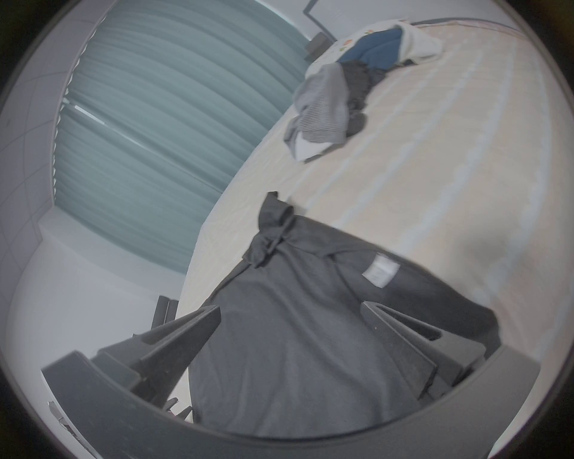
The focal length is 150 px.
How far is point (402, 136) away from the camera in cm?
16.4

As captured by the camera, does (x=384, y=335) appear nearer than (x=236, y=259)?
Yes

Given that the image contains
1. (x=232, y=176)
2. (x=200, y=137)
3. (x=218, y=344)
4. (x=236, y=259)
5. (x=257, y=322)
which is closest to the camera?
(x=257, y=322)

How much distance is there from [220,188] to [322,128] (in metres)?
1.543

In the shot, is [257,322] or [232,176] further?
[232,176]

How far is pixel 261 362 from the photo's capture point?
0.173m

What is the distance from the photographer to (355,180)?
20.1cm

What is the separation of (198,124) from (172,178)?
0.616 m

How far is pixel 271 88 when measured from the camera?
1.060m

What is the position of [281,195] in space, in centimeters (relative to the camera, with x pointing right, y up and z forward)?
(-1.2, 7.8, 35.0)

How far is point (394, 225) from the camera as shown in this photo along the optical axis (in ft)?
0.447

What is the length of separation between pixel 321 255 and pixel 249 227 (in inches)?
10.48

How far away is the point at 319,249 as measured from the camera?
18.5cm

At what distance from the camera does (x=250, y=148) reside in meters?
1.355

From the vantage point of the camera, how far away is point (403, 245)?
12.2cm

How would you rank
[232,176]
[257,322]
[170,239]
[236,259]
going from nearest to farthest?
1. [257,322]
2. [236,259]
3. [232,176]
4. [170,239]

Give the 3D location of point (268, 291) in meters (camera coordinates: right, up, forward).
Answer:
(-0.029, -0.095, 0.227)

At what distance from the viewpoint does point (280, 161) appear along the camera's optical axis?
45.8 centimetres

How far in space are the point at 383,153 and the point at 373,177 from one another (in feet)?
0.140

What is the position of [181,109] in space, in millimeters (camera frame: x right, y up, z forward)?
(-923, 1047, 974)

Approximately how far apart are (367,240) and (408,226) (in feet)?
0.145

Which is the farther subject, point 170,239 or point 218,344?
point 170,239

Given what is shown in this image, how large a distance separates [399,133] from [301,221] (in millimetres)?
197
